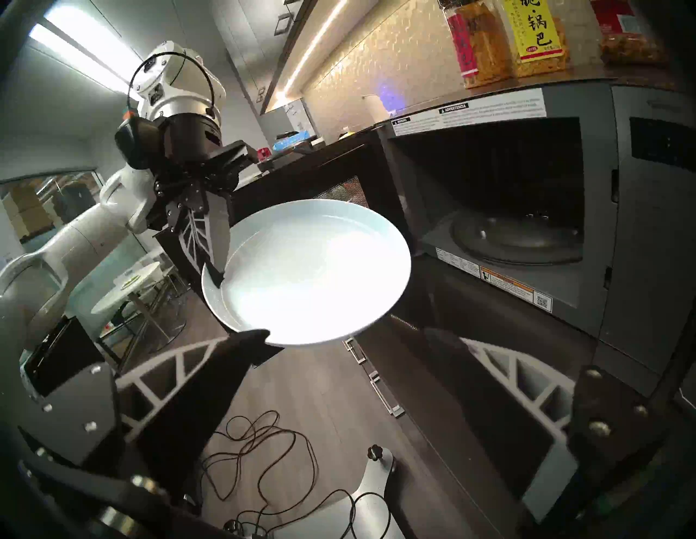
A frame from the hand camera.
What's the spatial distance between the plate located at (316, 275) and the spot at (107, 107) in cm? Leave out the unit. 542.7
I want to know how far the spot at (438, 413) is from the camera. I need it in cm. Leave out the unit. 30.5
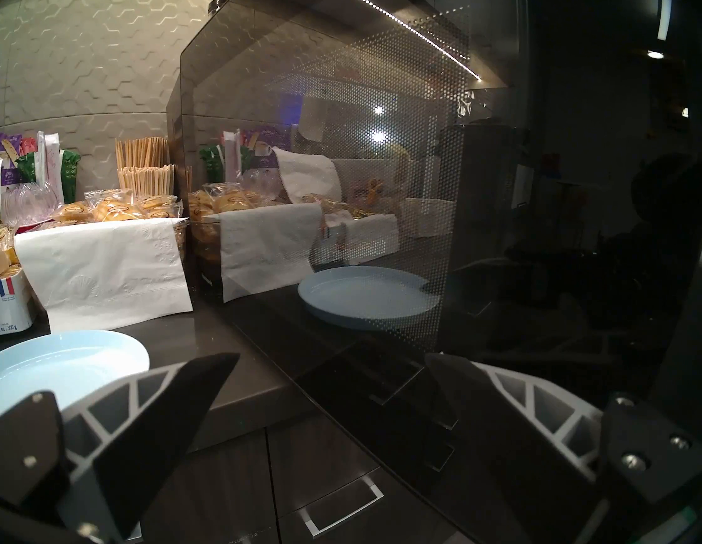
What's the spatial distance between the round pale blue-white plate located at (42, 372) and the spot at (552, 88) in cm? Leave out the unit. 40.8
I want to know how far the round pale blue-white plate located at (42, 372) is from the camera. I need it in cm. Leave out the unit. 22.1
